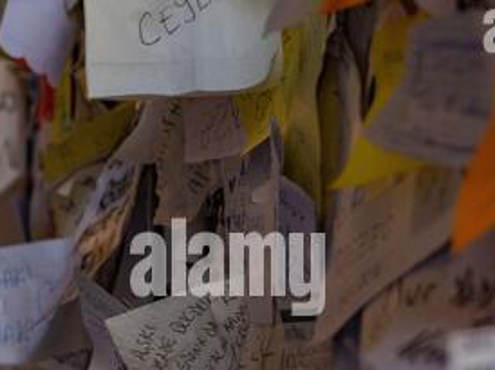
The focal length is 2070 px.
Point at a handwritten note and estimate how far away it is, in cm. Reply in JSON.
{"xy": [383, 239], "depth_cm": 90.9}
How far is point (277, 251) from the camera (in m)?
1.02
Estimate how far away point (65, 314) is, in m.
1.22
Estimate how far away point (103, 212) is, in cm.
121.3
